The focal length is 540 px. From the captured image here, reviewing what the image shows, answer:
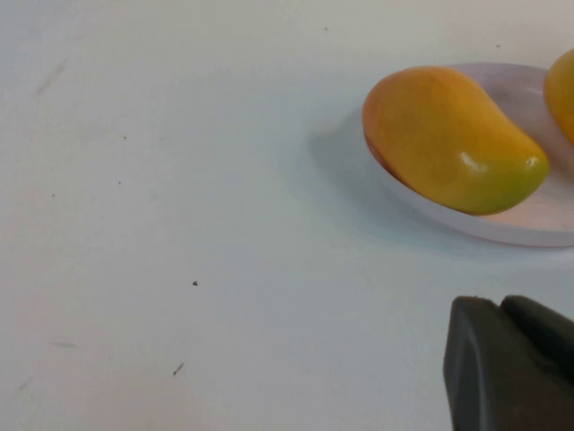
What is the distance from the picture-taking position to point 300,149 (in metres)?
0.370

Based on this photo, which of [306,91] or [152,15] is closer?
[306,91]

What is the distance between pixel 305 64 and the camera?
46.3cm

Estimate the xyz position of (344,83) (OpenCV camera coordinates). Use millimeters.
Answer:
(49, -112, 437)

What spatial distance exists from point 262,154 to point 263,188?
0.036 m

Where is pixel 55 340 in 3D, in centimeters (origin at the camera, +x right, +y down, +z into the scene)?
(-10.9, 5.6, 26.0)

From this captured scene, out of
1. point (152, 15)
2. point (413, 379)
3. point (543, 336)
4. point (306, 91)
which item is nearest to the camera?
point (543, 336)

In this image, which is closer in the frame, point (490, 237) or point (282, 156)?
point (490, 237)

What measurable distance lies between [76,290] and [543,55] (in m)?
0.414

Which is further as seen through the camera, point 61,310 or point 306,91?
point 306,91

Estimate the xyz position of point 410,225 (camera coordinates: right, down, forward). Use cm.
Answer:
(7.3, 0.2, 31.2)

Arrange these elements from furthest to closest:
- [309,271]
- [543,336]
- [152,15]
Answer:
[152,15], [309,271], [543,336]

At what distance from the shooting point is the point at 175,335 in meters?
0.260

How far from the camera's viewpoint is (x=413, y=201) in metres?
0.301

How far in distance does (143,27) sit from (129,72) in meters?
0.092

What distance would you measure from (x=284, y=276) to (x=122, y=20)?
370mm

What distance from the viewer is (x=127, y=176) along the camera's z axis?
1.152 ft

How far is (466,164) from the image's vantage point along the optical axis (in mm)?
272

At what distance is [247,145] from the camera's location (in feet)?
1.230

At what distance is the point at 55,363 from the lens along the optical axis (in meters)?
0.251

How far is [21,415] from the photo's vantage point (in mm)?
233

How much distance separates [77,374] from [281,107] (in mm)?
245

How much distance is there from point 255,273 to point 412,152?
107 millimetres
